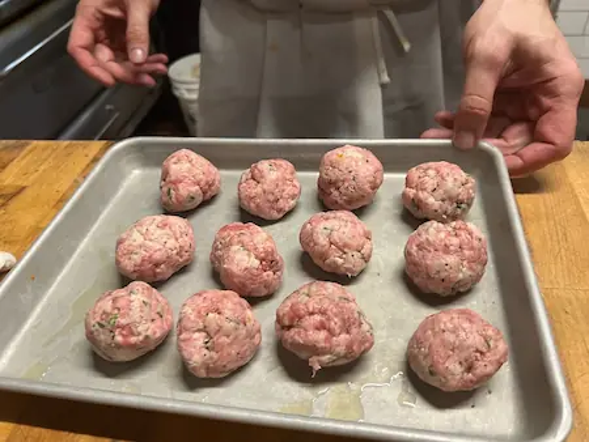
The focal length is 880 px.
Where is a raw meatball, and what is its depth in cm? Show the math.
Pixel: (456, 351)
Endpoints: (407, 351), (507, 349)
Apparent size = √((507 − 407)² + (351 − 349)²) = 100 px
Actual size ≈ 5.9 cm
Depth = focal length × actual size ÷ apparent size = 880 × 5.9 ÷ 100 = 51.9 cm
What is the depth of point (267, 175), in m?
0.65
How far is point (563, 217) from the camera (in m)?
0.66
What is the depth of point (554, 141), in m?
0.67
